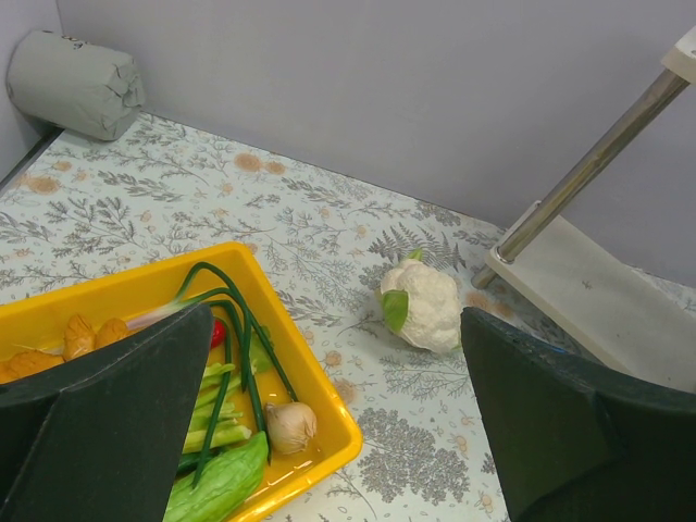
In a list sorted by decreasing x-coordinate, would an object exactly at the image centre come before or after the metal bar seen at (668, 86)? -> after
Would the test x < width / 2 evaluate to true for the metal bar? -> no
